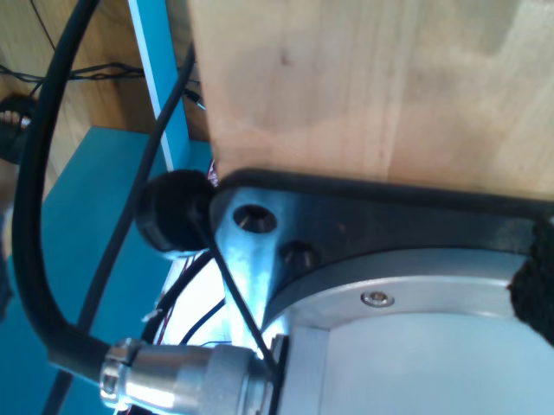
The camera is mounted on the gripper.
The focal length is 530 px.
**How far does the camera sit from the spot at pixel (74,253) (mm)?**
~1139mm

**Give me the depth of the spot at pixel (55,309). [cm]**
~17.3cm

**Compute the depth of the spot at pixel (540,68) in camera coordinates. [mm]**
~97mm

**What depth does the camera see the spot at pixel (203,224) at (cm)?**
~14.5cm

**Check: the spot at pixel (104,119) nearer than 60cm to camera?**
no

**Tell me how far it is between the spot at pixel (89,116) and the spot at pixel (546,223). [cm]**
~134.8cm

